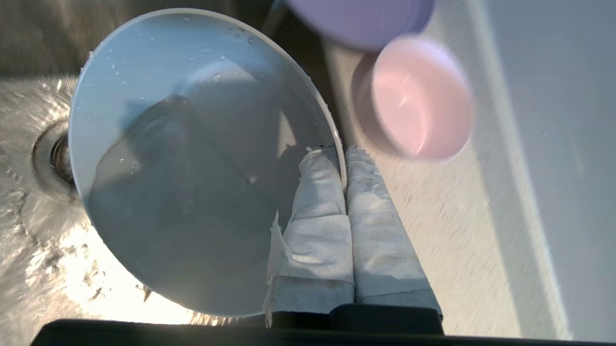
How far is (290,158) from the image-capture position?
0.559 ft

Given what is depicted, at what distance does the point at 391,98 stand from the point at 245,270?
0.743 feet

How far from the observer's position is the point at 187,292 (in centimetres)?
15.7

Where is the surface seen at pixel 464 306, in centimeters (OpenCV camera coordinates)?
(16.2, 13.9, 32.0)

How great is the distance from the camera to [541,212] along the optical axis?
1.195ft

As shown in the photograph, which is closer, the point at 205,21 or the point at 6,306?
the point at 205,21

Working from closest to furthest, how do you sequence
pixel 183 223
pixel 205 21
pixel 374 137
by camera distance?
1. pixel 205 21
2. pixel 183 223
3. pixel 374 137

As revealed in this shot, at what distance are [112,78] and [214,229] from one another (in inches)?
3.67

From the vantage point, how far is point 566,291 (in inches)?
14.22

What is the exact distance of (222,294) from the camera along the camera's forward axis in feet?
0.53

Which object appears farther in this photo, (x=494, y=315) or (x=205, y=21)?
(x=494, y=315)

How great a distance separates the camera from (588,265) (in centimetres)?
34.1

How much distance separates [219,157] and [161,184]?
1.38 inches

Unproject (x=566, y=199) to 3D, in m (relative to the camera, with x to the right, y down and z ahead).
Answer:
(0.294, 0.028, 0.348)

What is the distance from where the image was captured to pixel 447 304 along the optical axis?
1.027 ft

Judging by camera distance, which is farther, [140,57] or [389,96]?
[389,96]

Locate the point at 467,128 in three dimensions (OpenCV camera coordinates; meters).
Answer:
(0.149, -0.044, 0.291)

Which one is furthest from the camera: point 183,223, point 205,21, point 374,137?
point 374,137

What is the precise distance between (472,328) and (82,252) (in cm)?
46.1

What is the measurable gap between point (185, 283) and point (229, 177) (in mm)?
62

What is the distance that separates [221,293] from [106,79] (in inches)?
4.70

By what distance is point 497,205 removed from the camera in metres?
0.35

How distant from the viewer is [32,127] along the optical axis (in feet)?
1.21
